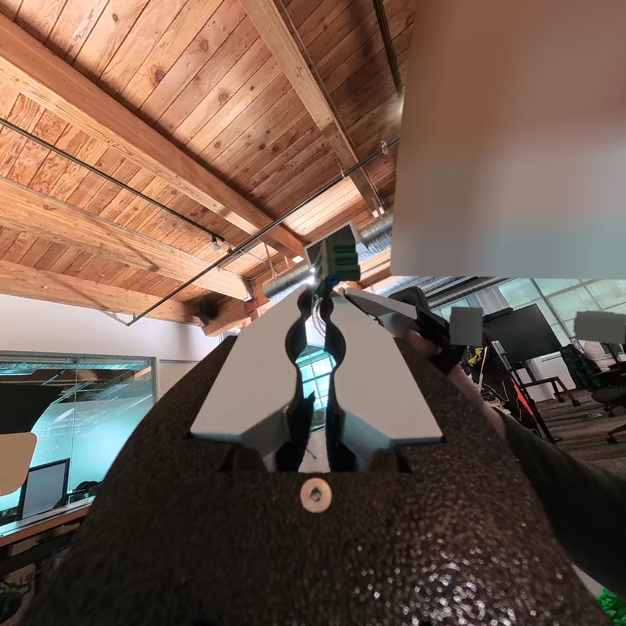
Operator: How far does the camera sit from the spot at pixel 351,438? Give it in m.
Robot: 0.071
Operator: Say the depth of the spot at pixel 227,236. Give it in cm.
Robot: 353.7
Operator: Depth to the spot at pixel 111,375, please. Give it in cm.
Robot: 356.3
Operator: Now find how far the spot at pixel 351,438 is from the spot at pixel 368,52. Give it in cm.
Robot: 291.9
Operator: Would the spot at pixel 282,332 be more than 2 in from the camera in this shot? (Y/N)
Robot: Y
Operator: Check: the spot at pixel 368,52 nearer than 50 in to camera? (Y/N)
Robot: N
